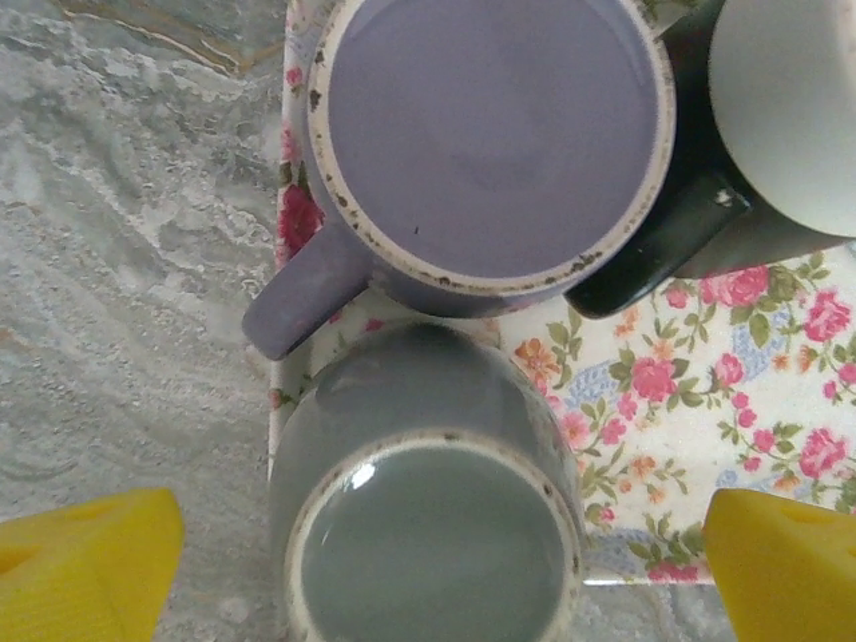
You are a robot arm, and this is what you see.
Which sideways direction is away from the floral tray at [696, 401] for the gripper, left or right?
left
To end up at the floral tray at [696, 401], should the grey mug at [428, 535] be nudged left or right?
right
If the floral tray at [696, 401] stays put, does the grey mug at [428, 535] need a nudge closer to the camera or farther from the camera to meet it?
farther
